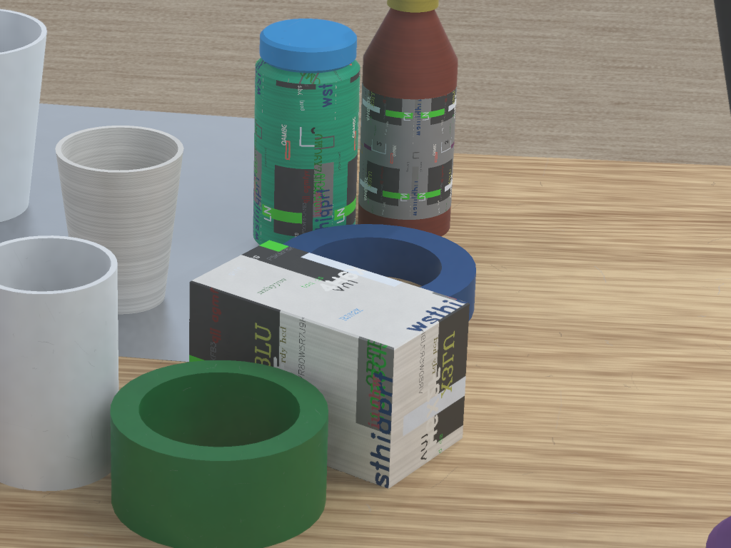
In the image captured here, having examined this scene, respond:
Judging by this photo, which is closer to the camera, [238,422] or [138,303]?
[238,422]

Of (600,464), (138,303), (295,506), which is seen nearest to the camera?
(295,506)

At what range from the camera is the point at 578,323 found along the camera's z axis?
137.4 cm

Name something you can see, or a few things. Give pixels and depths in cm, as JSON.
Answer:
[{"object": "jar", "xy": [305, 128], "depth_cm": 139.8}]

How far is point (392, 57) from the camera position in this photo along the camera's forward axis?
4.681ft

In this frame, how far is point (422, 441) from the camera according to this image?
3.972 feet

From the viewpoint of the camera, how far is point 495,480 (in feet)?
3.962

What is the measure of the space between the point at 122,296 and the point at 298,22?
19.4 cm

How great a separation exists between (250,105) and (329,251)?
9.645ft

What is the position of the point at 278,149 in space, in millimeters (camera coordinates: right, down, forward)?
(-49, -71, 1408)

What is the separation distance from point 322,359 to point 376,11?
12.056 feet

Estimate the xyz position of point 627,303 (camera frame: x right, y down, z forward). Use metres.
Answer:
(0.148, 0.017, 1.400)

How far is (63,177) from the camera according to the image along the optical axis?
1.340m

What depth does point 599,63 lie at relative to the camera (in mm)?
4586

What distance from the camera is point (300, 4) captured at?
4847 mm

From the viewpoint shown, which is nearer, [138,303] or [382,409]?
[382,409]

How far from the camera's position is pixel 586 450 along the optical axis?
123.8cm

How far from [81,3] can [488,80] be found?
862 millimetres
